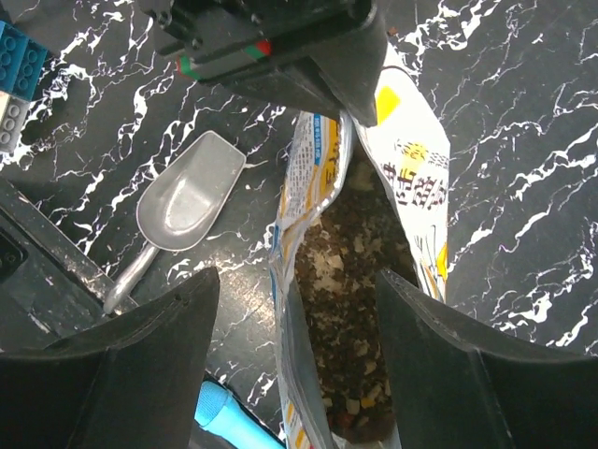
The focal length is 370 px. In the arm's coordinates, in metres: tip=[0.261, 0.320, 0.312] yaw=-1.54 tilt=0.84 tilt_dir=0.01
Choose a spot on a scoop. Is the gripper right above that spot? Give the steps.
Scoop: pixel (181, 203)
Going straight down, the gripper lands at: (292, 237)
Offset right in the image ≈ -0.130 m
Offset up in the image ≈ 0.041 m
Image right, in the arm's axes = (cos(yaw), sin(yaw)) = (cos(-1.54), sin(-1.54)) = (0.031, -1.000)
Image up, in the arm's axes = (-sin(yaw), cos(yaw)) = (1.000, 0.031)
Move = offset right × image right + offset up × image up = -0.130 × (0.031, -1.000) + 0.041 × (1.000, 0.031) = (0.037, 0.131) m
New position = tip + move = (0.261, 0.320) + (0.037, 0.131) = (0.298, 0.451) m
Distance to move = √(0.037² + 0.131²) = 0.136 m
Lined up (within 0.02 m)? 0.136 ≥ 0.02, so no
